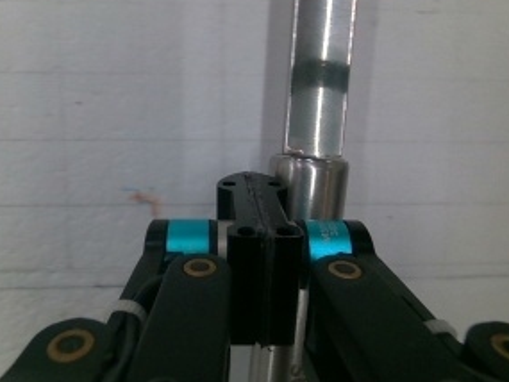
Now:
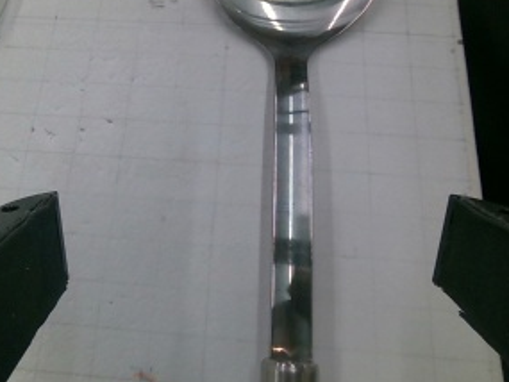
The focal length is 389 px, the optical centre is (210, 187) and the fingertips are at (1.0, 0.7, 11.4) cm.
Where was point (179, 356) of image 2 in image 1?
[187, 168]
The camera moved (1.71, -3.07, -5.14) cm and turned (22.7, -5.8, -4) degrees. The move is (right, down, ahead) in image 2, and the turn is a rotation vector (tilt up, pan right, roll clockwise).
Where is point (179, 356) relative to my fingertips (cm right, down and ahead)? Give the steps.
Same point in image 1: (187, 168)
Lens distortion: small
With the camera's turn undone = (187, 168) rotated by (-22.7, 5.8, 4) degrees = (223, 328)
Parallax in x = 223 − 179 = 44 px
Pixels from centre = 223 − 210 = 13 px
Depth = (focal length × move right − pixels from centre × move ahead) / parallax = (389 × 1.71 − 13 × (-5.14)) / 44 = (665.19 − (-66.82)) / 44 = 732.01 / 44 = 16.6 cm
Right of the camera = (x − centre x) × depth / focal length = (179 − 210) × 16.6 / 389 = -1.3 cm
Down from the camera = (y − centre y) × depth / focal length = (356 − 187) × 16.6 / 389 = 7.2 cm
From the fingertips = (right, down, depth) − fingertips = (-1.3, 7.2, 16.6) − (1.0, 0.7, 11.4) = (-2.3, 6.5, 5.2) cm
Between the fingers? no
